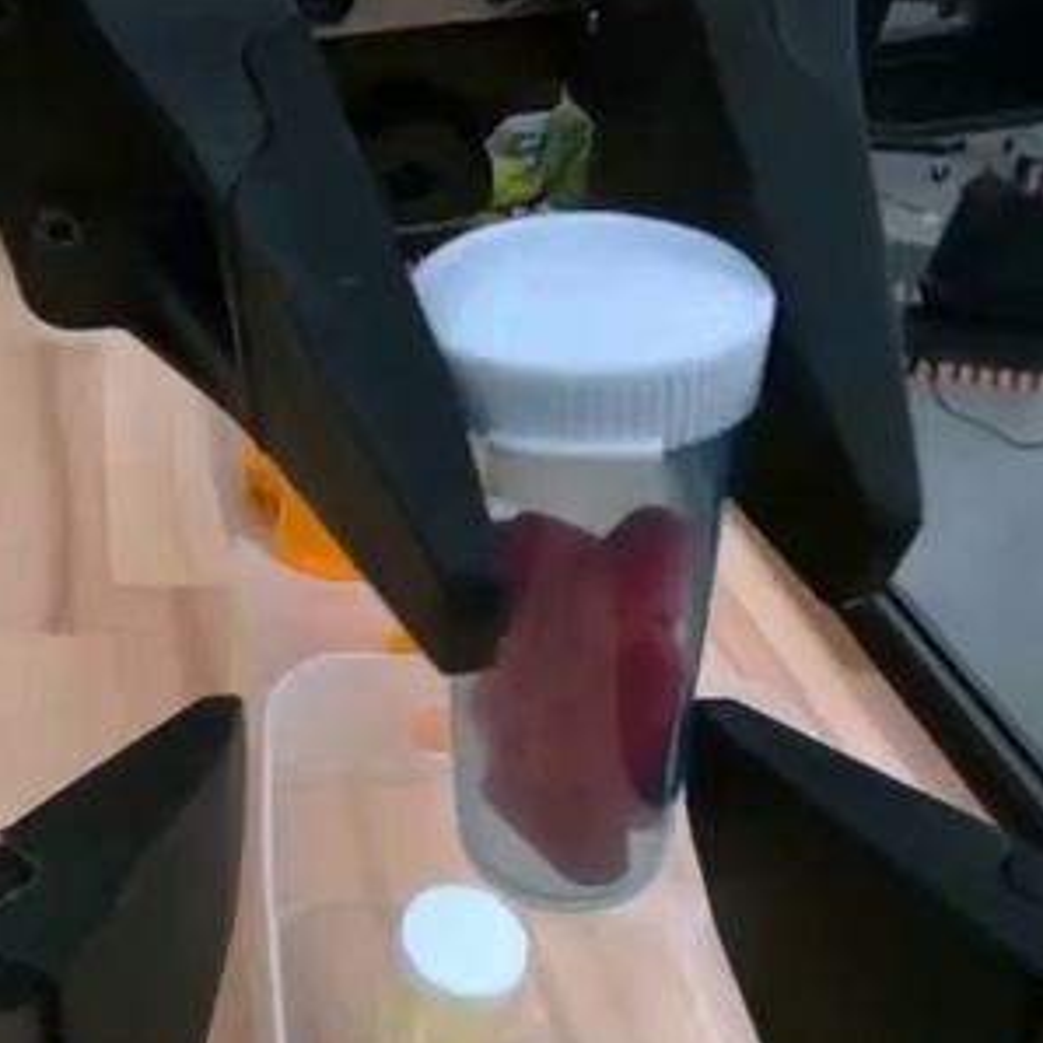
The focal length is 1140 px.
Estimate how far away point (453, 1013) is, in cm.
23.3
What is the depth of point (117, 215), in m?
0.120
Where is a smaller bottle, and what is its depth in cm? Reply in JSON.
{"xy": [463, 939], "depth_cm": 23.8}
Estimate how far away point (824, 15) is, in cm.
9.1
